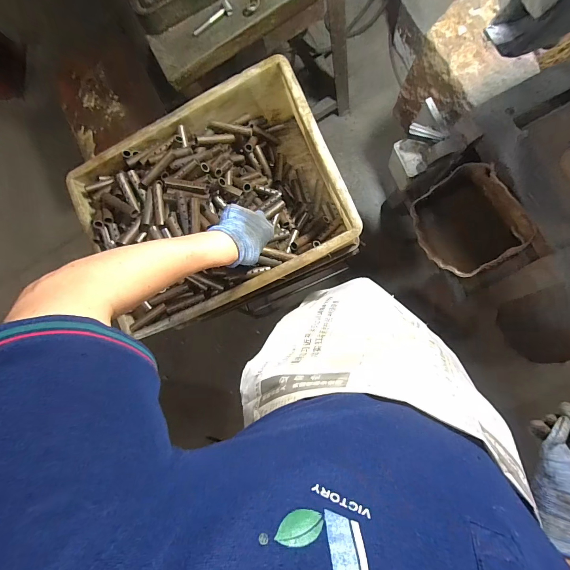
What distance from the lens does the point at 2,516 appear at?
12.8 cm

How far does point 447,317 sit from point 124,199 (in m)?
1.127

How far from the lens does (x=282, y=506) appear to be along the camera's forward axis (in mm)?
164

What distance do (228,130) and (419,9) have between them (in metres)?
0.921

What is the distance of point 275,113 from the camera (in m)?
0.675

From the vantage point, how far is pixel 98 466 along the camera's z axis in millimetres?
161

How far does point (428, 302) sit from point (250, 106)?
0.982 m

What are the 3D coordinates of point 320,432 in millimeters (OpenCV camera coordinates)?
(25, 102, 218)

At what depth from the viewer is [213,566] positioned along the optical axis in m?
0.134

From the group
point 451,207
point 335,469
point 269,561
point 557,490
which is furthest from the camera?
point 451,207

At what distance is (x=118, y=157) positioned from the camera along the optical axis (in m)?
0.606

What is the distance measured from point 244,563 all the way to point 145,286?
0.243 metres

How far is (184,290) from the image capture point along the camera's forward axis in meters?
0.564

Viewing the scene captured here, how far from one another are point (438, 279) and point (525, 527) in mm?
1091

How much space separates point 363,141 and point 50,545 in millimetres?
1434

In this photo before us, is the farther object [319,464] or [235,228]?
[235,228]

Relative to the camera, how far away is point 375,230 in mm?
1330

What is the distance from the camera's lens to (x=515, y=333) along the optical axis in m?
0.772

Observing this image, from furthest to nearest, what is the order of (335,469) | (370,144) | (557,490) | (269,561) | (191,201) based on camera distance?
(370,144) → (191,201) → (557,490) → (335,469) → (269,561)

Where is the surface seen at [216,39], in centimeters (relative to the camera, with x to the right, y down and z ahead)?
(-16.7, -60.3, 78.6)

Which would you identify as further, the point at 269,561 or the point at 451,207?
the point at 451,207

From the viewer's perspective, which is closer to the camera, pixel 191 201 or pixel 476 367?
pixel 191 201

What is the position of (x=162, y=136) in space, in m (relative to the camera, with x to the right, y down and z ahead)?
(-0.228, -0.276, 0.600)
